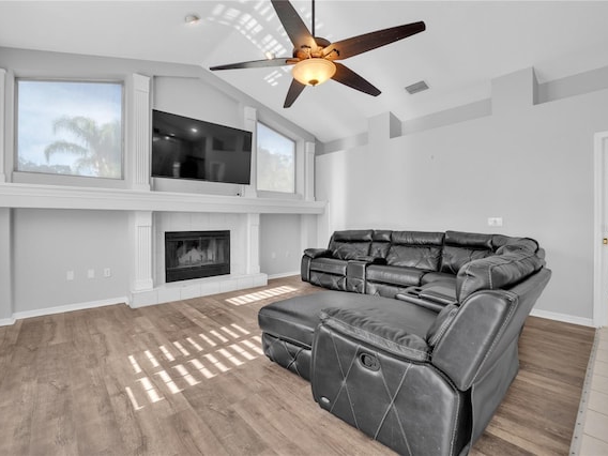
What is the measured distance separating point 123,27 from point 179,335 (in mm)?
3431

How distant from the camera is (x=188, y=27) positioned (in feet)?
11.5

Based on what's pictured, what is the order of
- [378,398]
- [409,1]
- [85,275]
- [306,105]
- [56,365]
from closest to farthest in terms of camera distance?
[378,398]
[56,365]
[409,1]
[85,275]
[306,105]

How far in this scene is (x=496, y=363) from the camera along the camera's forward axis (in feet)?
4.90

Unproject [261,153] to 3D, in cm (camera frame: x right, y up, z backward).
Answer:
(-82, 142, -559)

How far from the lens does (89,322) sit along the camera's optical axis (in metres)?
3.14

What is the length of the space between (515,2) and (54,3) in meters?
4.43

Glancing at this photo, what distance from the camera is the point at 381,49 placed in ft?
12.4

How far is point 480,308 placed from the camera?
1.14 metres

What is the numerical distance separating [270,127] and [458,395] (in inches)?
213

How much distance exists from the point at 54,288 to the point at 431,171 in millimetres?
5346

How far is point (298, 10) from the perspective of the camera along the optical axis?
136 inches

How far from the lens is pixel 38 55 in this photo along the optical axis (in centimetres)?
328

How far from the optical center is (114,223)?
153 inches

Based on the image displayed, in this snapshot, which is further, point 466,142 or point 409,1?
point 466,142

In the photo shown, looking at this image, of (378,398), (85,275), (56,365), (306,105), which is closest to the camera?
(378,398)

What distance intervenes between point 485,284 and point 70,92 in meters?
4.77

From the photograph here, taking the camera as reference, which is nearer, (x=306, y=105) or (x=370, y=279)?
(x=370, y=279)

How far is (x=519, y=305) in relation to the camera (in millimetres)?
1202

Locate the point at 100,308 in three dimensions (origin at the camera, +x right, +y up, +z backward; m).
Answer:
(-2.59, -1.03, -3.65)

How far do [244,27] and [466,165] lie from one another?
350 centimetres

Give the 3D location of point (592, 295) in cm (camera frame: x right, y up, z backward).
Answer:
(311, -73, -326)

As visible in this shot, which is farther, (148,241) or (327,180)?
(327,180)
